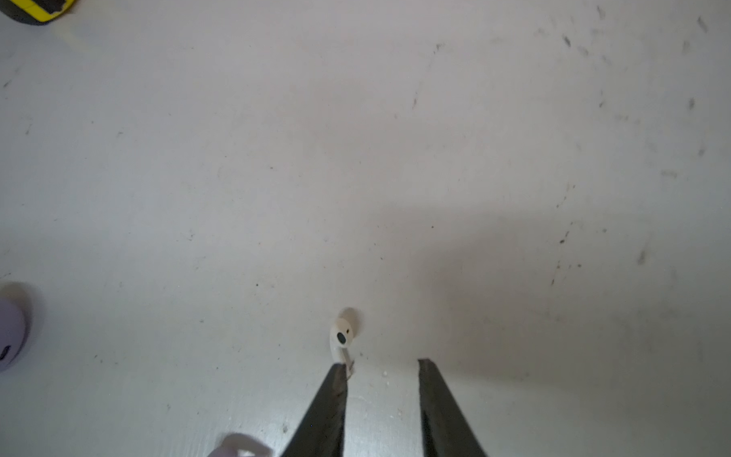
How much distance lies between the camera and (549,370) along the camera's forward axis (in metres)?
0.151

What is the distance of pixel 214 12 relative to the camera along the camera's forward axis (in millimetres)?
253

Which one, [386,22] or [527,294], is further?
[386,22]

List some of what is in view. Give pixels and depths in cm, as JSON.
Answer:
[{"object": "bench", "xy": [404, 155], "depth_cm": 19.5}, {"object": "white earbud", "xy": [342, 336], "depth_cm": 17.0}]

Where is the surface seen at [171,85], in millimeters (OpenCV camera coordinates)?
(-163, -113, 237)

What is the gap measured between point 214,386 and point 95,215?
6.03 inches

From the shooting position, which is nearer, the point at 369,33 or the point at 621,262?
the point at 621,262

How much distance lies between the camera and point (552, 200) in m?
0.174

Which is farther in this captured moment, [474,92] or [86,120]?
[86,120]

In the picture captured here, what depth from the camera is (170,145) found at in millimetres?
221

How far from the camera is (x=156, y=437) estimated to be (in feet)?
0.560

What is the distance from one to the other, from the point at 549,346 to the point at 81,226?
0.330 m

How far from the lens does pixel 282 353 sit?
0.566ft

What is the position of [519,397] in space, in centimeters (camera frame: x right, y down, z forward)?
(8.7, 8.9, 15.0)

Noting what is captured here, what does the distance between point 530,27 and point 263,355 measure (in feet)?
0.984

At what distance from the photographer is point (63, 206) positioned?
0.219 m

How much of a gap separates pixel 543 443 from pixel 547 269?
8.9 cm

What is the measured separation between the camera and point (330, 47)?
0.227 meters
